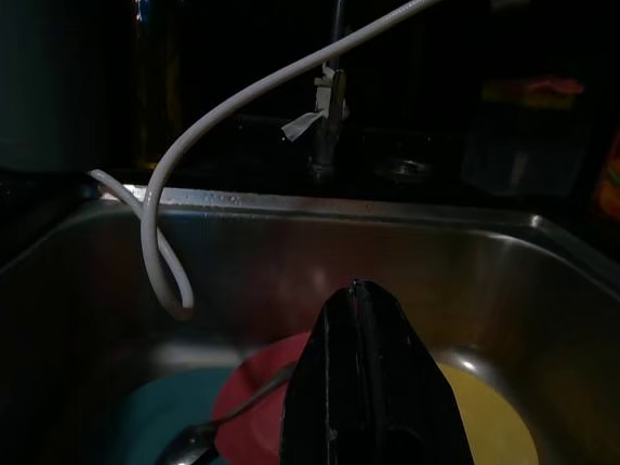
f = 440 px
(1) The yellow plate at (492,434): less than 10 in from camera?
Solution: nope
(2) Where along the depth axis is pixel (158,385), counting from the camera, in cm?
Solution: about 48.0 cm
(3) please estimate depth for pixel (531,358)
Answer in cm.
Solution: about 46.1 cm
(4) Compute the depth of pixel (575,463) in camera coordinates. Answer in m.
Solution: about 0.397 m
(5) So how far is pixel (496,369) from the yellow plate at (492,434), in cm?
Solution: about 8.1 cm
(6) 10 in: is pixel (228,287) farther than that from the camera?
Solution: yep
